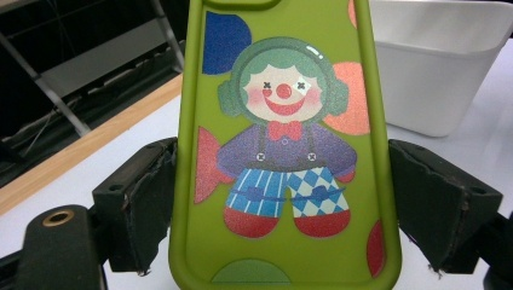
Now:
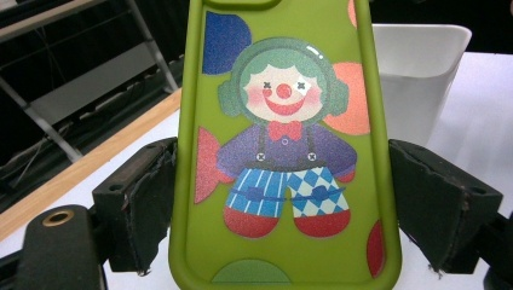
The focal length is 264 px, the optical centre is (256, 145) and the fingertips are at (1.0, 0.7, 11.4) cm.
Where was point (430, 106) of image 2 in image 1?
[470, 85]
